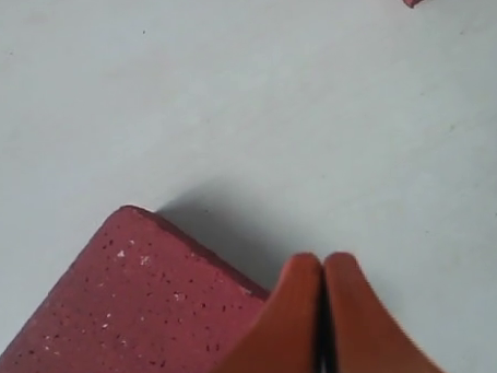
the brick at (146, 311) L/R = left
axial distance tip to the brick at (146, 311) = 10.3 centimeters
